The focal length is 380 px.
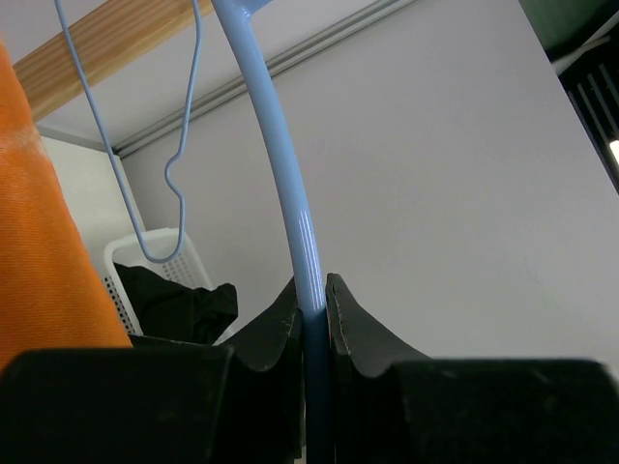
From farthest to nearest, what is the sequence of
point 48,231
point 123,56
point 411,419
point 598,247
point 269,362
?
point 598,247 > point 123,56 > point 48,231 > point 269,362 > point 411,419

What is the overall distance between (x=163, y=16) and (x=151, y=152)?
70.4 cm

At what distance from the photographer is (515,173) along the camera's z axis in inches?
29.00

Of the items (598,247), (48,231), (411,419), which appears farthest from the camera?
(598,247)

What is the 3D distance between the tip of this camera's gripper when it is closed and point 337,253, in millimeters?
675

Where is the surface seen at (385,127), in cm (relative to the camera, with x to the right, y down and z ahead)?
(15.0, -22.3, 79.6)

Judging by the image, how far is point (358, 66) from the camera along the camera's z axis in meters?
0.808

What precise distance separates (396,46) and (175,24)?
616 millimetres

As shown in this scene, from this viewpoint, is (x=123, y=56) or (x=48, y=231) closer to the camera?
(x=48, y=231)

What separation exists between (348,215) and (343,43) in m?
0.372

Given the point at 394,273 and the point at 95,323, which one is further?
the point at 394,273

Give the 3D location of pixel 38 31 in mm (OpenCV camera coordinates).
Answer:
(-391, -285, 530)

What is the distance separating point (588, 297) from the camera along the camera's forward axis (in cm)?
70.8

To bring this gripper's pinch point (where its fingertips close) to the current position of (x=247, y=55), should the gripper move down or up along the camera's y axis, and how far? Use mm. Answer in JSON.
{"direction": "up", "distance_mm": 70}

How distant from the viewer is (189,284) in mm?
832

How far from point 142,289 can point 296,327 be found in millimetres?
589

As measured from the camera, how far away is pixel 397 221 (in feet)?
2.593

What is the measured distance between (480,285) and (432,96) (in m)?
0.397

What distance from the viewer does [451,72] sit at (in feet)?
2.507

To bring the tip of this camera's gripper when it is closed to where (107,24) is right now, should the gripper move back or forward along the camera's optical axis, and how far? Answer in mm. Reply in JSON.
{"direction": "forward", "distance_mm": 149}

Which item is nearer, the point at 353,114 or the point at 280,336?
the point at 280,336

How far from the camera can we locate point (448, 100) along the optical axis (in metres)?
0.766

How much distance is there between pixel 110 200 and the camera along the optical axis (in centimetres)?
80.7

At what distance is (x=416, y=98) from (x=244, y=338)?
793 mm

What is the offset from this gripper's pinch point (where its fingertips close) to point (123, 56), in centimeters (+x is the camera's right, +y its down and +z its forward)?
(-15.4, -16.0, 15.0)

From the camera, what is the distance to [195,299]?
0.623m

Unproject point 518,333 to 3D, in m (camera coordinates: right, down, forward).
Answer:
(0.403, 0.200, 0.738)
